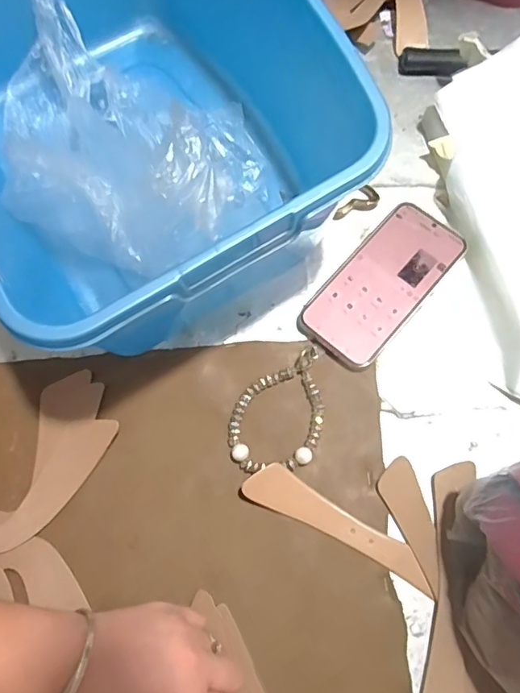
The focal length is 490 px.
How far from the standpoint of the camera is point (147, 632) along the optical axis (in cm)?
29.8

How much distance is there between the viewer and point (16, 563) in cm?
36.9

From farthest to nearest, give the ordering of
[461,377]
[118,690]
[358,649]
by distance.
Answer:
1. [461,377]
2. [358,649]
3. [118,690]

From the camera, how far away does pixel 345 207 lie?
451mm

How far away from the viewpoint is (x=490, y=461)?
0.395 m

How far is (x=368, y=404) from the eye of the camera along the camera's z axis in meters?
0.408

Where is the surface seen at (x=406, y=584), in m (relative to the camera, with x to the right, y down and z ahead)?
(0.113, 0.183, 0.371)

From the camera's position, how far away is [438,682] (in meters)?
0.351

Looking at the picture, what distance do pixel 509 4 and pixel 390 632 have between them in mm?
629

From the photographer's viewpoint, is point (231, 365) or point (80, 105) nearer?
point (231, 365)

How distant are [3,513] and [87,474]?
6.9 centimetres

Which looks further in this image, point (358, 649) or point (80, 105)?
point (80, 105)

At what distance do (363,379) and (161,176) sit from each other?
0.231 meters

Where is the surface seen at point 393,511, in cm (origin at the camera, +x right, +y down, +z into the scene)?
(10.6, 13.1, 38.6)

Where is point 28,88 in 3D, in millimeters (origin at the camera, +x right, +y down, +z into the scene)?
(-225, -252, 484)

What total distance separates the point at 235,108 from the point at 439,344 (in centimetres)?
28.5

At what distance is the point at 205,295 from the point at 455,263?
0.221 m

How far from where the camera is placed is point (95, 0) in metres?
0.487

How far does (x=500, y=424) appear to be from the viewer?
0.405 metres

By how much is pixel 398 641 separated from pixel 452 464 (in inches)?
5.51

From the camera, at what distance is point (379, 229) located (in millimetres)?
442

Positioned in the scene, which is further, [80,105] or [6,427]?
[80,105]

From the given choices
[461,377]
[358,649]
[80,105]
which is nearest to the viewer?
[358,649]
